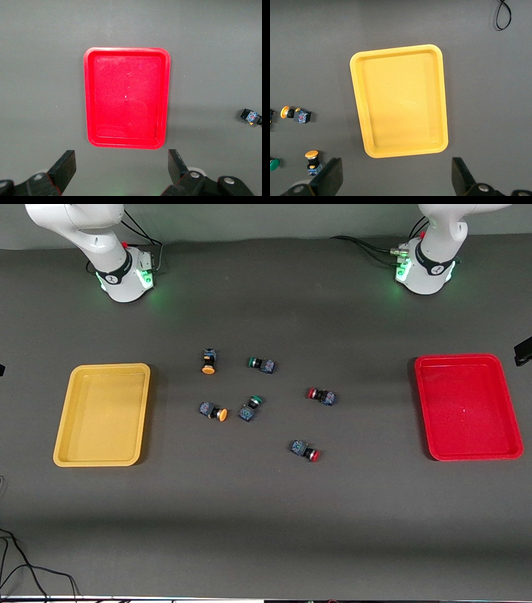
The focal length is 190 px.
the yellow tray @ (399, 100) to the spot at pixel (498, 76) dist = 307 millimeters
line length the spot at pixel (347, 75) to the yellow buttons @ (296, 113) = 204 millimeters
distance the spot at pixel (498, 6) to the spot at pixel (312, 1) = 527 millimeters
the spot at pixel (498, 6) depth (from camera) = 512 millimeters
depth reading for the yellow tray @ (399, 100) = 585 millimeters
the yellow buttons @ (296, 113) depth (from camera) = 592 millimeters
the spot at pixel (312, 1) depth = 538 millimeters
